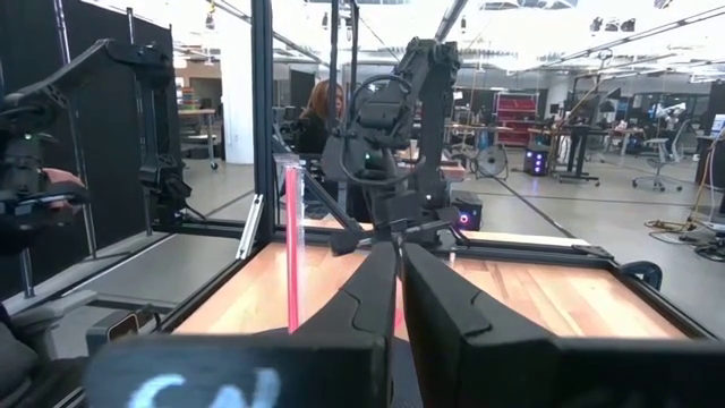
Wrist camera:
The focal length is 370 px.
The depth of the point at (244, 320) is 55 cm.
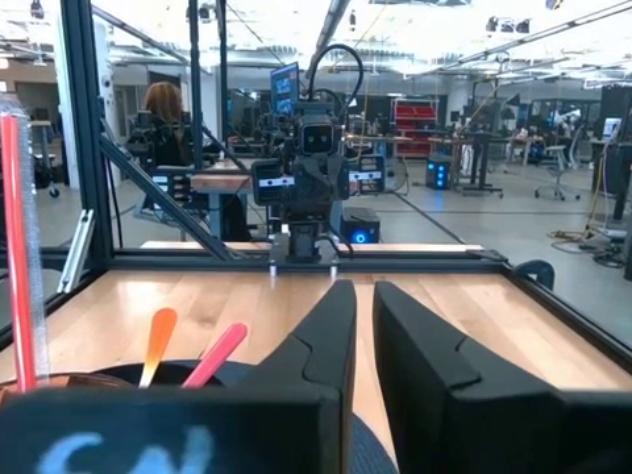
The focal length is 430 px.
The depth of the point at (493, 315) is 62 cm.
